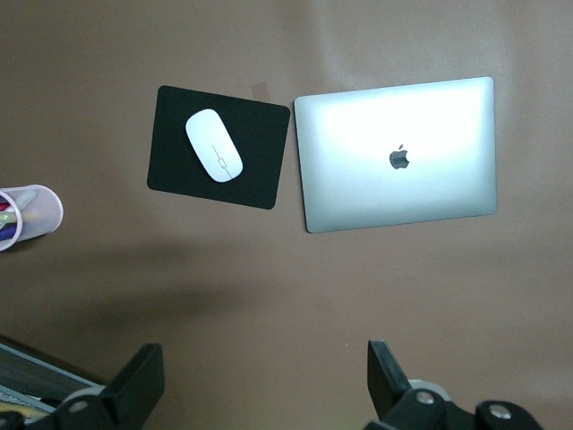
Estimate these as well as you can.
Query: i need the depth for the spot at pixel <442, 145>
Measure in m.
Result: 0.533 m
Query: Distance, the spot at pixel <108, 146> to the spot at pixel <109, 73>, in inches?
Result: 4.3 in
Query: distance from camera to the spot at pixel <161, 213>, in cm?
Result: 55.9 cm
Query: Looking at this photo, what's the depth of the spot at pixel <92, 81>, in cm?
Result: 53.0 cm
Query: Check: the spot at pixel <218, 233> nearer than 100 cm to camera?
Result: Yes
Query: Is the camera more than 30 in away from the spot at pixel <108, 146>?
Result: No
